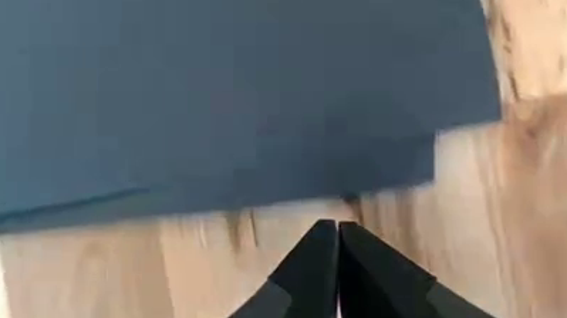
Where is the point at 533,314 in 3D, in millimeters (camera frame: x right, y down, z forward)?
(62, 39, 111)

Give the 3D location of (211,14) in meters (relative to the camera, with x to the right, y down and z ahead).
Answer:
(-0.018, -0.037, 0.119)

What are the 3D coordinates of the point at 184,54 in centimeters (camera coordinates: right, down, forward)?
(-2.5, -2.7, 12.0)

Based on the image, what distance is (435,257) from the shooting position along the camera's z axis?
11.3 cm

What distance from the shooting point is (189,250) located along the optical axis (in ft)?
0.39

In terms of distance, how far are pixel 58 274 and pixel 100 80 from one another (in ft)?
0.17

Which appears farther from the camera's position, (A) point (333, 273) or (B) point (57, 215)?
(B) point (57, 215)

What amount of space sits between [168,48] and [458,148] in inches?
3.06

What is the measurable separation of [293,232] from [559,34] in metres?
0.08

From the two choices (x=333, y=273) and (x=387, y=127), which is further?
(x=387, y=127)

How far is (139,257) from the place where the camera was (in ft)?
0.39

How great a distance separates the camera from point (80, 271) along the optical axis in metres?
0.12

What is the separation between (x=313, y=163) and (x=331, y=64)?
0.083 feet

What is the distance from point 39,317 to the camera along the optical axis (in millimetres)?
122

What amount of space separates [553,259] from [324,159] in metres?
0.06

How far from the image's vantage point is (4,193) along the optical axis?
0.407 feet

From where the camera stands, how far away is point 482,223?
11.3cm

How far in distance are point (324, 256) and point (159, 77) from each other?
67mm

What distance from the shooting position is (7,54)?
0.13m

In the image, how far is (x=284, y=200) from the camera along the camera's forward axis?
0.382ft
